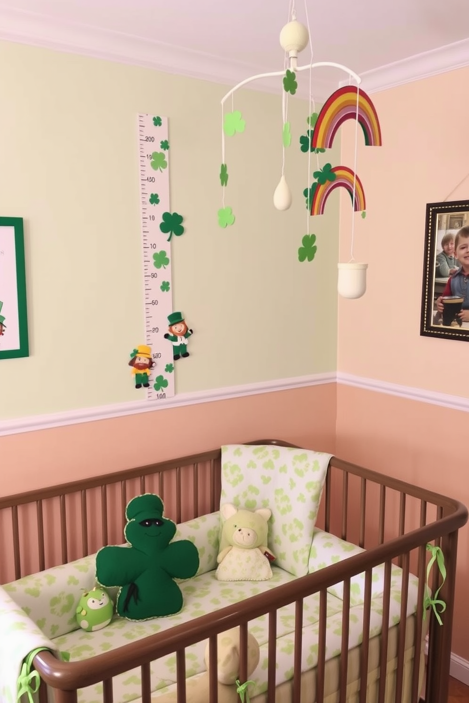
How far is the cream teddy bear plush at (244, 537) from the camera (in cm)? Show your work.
Edges: (230, 503), (230, 581)
True size: about 26.3 cm
Size in the image = 581 - 503 = 78 px
Focal length: about 620 px
Distance from the camera = focal length * true size / size in the image = 620 * 26.3 / 78 = 209.1 cm
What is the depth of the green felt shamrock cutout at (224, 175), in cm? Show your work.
Edges: (223, 163), (223, 186)
True size: about 5.9 cm
Size in the image = 186 - 163 = 23 px
Distance from the camera = focal length * true size / size in the image = 620 * 5.9 / 23 = 159.0 cm
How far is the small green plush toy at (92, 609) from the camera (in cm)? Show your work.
Edges: (94, 586), (94, 631)
True size: about 13.1 cm
Size in the image = 631 - 586 = 45 px
Distance from the camera = focal length * true size / size in the image = 620 * 13.1 / 45 = 180.5 cm
